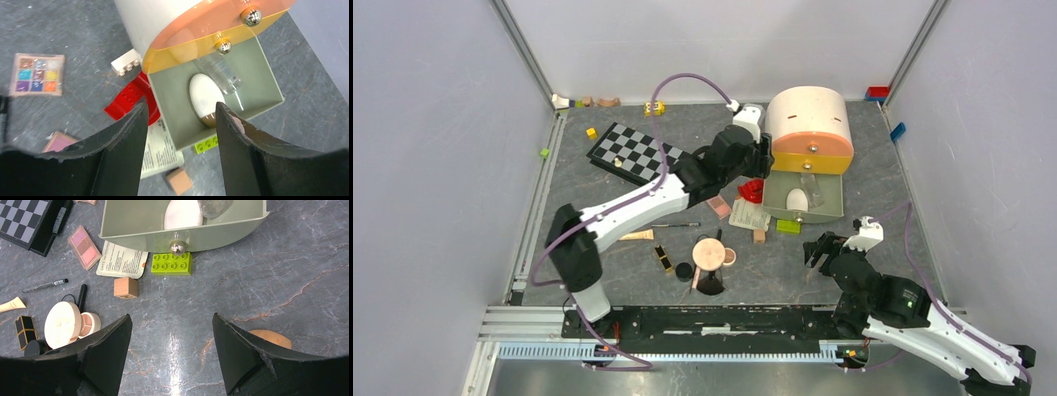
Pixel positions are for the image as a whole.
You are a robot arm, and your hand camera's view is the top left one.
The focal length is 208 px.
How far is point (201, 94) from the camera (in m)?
0.37
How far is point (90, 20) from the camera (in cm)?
39.0
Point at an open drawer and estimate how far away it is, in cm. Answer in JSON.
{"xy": [265, 86], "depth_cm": 37.7}
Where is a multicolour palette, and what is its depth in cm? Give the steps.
Pixel: (37, 74)
Endpoints: (36, 94), (37, 55)
Apparent span = √((37 − 36)² + (94 − 55)²) = 39 px
Actual span ≈ 6.7 cm
Distance = focal length × actual span ÷ apparent span = 208 × 6.7 ÷ 39 = 35.7 cm
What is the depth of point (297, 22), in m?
0.58
